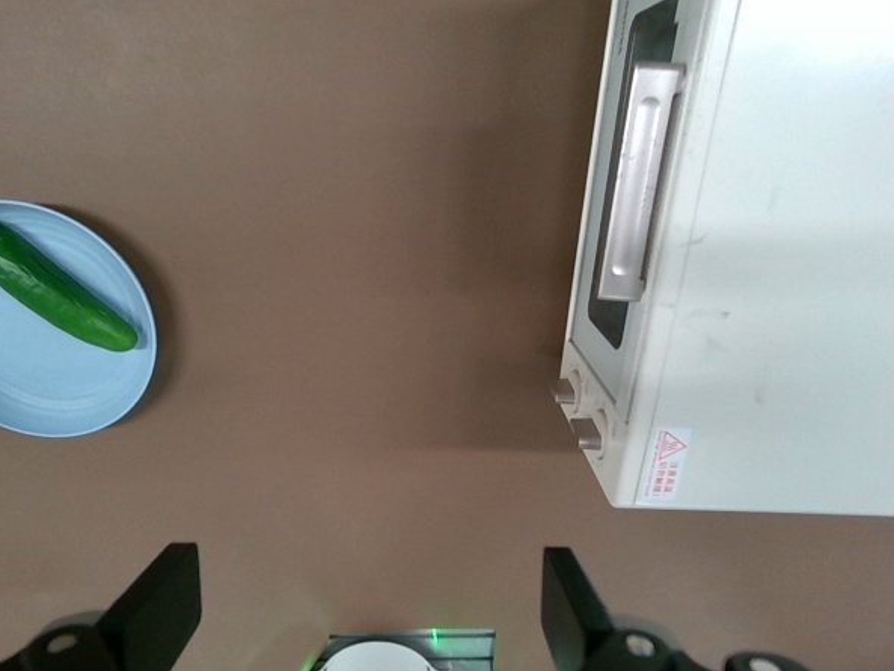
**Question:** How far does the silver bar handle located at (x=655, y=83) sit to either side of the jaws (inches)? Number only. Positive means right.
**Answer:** 5.4

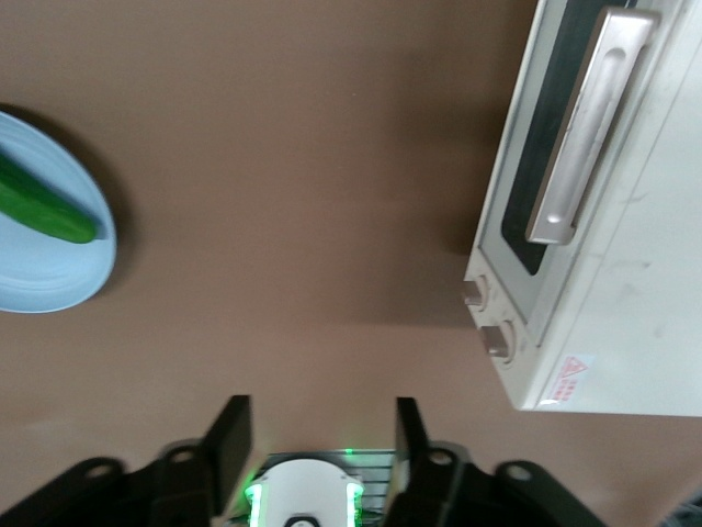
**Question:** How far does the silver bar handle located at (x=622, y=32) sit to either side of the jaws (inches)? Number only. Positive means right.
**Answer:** 5.8

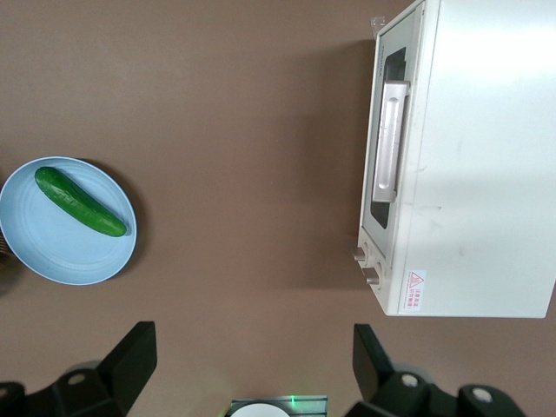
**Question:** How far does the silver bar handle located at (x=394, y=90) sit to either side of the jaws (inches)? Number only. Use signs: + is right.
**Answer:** 5.1

